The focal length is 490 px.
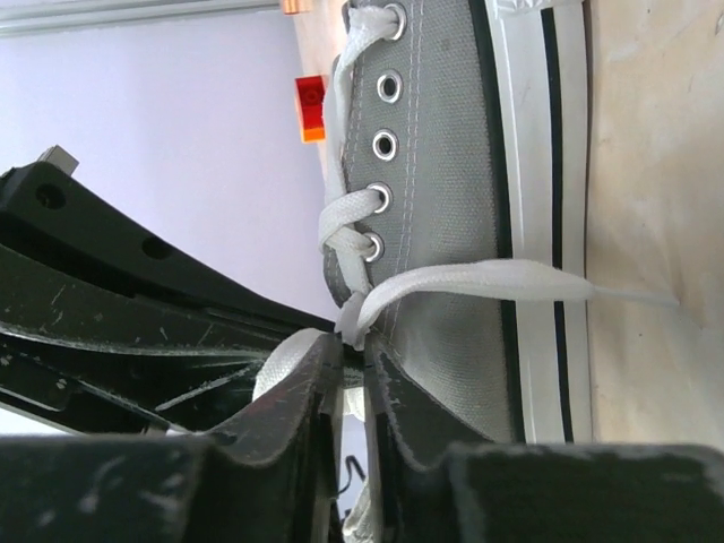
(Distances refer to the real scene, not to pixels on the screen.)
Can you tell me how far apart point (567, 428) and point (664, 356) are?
0.136 feet

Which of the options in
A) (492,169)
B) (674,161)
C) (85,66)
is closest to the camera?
(674,161)

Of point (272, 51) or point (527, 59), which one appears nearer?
point (527, 59)

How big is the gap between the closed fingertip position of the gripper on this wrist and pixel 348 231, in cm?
3.5

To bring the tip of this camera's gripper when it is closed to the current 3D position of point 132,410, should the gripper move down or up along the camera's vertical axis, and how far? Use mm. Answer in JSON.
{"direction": "down", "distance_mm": 28}

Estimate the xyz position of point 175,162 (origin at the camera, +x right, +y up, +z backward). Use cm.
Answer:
(-30.1, 17.7, -79.1)

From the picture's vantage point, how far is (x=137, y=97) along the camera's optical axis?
79.1 cm

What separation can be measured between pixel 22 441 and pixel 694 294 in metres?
0.116

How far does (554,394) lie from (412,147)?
0.268 feet

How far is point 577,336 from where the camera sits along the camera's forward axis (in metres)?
0.138

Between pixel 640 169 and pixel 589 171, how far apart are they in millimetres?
19

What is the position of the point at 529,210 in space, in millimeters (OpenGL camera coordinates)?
(44, 16, -126)

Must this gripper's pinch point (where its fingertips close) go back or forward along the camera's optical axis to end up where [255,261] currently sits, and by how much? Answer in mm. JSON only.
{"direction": "forward", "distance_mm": 645}

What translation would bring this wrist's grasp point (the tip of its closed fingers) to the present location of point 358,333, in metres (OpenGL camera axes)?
(0.002, 0.003, -0.001)

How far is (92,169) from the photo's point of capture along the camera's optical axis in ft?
2.534

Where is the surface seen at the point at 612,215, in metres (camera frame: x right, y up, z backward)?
(0.063, 0.014, -0.123)

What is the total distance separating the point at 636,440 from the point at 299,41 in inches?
30.63

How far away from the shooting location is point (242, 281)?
2.591ft

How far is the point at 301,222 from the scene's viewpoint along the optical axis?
31.79 inches

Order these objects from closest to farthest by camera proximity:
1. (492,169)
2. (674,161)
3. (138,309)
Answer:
(674,161)
(492,169)
(138,309)

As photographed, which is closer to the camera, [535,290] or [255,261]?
[535,290]

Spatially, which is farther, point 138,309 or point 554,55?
point 138,309

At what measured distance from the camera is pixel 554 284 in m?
0.119

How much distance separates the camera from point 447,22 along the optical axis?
4.78 inches

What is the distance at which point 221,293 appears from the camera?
0.519 ft

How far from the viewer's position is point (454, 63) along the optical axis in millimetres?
122
